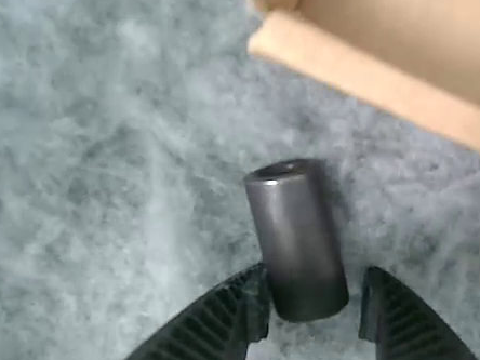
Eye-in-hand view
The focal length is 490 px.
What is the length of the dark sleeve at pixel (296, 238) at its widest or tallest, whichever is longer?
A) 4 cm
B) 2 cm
A
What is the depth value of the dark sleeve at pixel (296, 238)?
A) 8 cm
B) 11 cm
B
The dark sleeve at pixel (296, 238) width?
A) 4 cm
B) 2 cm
B
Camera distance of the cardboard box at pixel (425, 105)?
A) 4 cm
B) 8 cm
B
